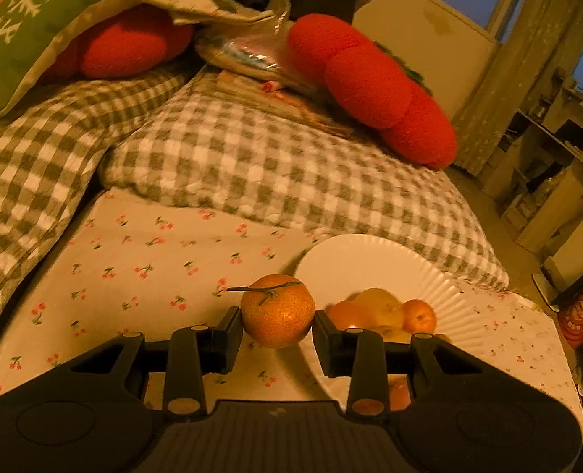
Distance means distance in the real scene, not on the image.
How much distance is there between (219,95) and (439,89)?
6.384ft

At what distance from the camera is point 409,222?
0.348 meters

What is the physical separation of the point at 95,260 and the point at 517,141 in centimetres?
231.3

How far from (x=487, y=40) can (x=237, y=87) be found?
2120mm

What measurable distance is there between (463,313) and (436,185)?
21.5 centimetres

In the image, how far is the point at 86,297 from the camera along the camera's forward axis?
19.4cm

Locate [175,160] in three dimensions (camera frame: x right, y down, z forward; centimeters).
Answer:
(-10.8, -7.2, 27.3)

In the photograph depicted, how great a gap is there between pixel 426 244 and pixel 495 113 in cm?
194.9

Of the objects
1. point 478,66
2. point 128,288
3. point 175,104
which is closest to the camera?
point 128,288

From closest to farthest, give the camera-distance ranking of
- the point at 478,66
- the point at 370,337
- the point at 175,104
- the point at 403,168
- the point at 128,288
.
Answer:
1. the point at 370,337
2. the point at 128,288
3. the point at 175,104
4. the point at 403,168
5. the point at 478,66

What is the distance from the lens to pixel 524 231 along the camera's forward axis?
143.2cm

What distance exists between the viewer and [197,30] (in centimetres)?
41.2

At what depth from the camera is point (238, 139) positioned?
0.303m

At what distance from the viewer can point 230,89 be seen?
0.373 m

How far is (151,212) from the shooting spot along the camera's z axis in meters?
0.272

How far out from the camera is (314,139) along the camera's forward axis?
0.363 m

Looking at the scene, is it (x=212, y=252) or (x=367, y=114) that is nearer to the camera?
(x=212, y=252)

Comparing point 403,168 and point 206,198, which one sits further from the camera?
point 403,168

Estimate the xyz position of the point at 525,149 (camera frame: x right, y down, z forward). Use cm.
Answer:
(161.8, -60.5, 163.8)

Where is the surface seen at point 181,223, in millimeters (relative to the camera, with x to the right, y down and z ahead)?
(-102, -12, 278)

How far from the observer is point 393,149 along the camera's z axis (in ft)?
1.389

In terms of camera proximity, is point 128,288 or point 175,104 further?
point 175,104

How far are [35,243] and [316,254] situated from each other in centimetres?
22.6
